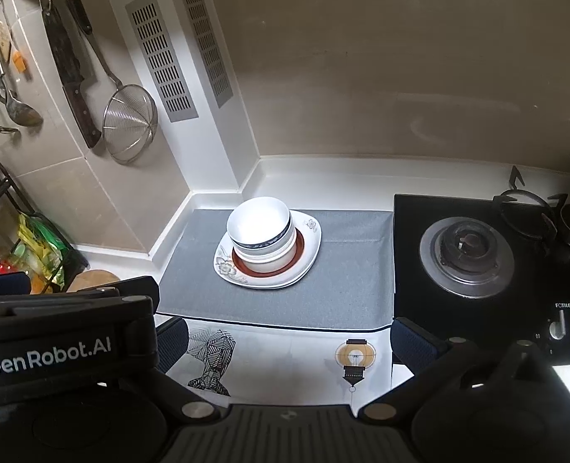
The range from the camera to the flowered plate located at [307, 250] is 61.2 cm.
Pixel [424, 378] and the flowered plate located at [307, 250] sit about 54.6 cm from each other.
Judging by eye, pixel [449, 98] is 58.0 cm from the camera.
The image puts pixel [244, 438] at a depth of 4.8 cm.
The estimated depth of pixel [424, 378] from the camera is 6.6 cm.
